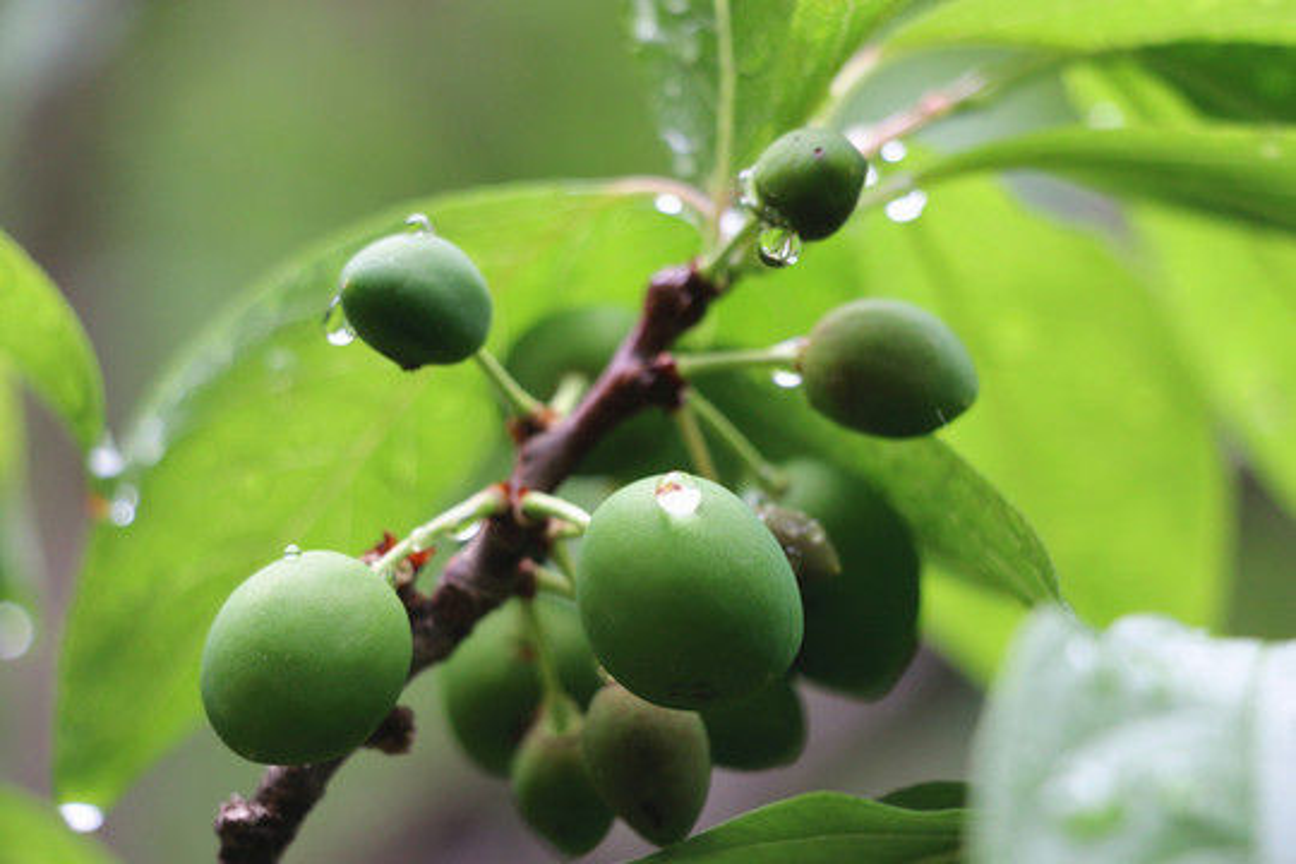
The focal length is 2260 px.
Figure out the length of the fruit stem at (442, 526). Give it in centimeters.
1.0cm
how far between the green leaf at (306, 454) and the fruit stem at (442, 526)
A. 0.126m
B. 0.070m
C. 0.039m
C. 0.039m
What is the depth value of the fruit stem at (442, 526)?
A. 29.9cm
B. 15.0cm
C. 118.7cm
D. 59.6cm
B. 15.0cm
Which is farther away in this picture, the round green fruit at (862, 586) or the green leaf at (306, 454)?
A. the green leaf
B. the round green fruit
A. the green leaf
